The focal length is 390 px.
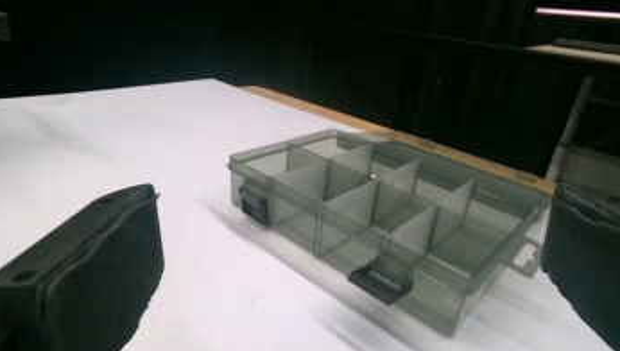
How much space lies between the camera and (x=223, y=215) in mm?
304

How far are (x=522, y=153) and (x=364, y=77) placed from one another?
857 millimetres

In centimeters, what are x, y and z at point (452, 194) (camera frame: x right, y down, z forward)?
(10.0, 1.3, 27.2)

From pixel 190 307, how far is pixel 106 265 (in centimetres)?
16.2

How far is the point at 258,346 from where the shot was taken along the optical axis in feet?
0.642

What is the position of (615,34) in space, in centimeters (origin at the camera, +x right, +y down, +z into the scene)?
(117.5, -54.1, 146.2)

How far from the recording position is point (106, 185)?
0.330 meters

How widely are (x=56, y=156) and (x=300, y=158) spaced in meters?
0.234

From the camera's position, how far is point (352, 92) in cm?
164.6

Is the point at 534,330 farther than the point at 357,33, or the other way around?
the point at 357,33

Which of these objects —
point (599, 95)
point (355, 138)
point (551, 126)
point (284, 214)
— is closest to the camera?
point (284, 214)

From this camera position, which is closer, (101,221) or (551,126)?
(101,221)

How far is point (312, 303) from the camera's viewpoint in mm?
226

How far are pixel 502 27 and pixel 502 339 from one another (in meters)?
1.802

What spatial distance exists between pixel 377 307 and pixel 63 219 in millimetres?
225

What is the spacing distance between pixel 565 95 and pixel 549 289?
172.9cm

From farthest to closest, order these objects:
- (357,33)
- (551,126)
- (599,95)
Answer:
(551,126), (599,95), (357,33)

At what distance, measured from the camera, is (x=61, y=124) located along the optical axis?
447mm

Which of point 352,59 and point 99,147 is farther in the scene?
point 352,59

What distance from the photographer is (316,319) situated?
0.706 feet

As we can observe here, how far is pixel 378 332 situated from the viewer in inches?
8.31

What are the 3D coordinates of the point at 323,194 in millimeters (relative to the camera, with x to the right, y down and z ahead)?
(11, 16, 327)

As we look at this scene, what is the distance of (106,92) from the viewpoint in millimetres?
585
